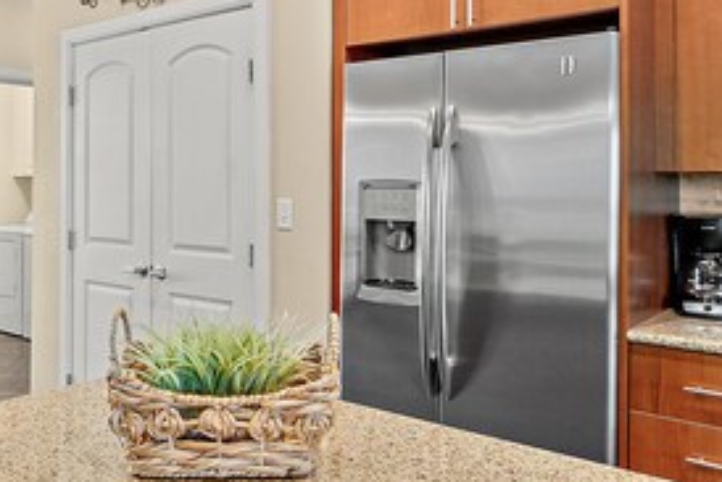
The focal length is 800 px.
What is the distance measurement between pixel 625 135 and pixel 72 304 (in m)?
2.64

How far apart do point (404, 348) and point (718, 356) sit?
2.80ft

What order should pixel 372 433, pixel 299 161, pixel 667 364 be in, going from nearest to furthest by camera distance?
pixel 372 433, pixel 667 364, pixel 299 161

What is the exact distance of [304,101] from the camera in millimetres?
2945

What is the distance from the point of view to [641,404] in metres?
2.34

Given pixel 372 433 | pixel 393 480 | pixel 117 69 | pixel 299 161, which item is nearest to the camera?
pixel 393 480

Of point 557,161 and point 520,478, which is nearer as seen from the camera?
point 520,478

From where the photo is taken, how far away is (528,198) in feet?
7.77

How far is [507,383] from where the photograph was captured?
95.7 inches

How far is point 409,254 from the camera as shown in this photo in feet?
8.60

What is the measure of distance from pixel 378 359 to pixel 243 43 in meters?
1.34

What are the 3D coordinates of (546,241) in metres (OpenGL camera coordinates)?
(0.50, 0.01, -2.34)

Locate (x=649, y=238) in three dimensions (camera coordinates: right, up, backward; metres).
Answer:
(0.81, 0.01, -2.48)

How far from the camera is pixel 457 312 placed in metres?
2.49

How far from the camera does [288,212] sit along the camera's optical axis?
3.02 meters

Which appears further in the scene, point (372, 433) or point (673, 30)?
point (673, 30)

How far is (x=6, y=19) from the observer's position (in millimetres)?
5060

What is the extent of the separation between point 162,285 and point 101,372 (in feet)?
2.11

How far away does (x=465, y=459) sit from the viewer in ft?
4.01

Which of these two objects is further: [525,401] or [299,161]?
[299,161]

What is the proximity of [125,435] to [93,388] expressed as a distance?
56 cm

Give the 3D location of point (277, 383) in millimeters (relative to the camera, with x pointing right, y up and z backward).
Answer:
(-116, -189, -1078)

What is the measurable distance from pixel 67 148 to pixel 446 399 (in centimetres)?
228
